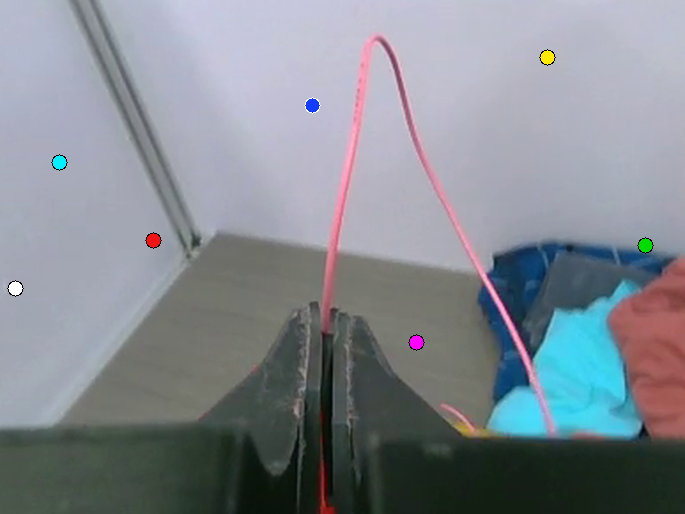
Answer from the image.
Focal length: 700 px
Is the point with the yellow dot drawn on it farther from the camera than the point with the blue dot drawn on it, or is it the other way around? point with the blue dot drawn on it
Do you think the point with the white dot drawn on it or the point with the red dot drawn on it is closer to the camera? point with the white dot drawn on it
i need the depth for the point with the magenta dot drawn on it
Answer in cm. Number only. 89.5
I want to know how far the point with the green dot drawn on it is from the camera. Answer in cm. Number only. 81.5
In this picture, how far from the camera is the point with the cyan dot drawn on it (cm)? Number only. 93.1
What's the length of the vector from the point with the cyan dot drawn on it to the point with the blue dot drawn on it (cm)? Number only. 35.2
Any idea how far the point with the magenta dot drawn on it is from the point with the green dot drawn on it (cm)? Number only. 30.1
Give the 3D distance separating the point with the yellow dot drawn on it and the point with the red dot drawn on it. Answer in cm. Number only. 68.1
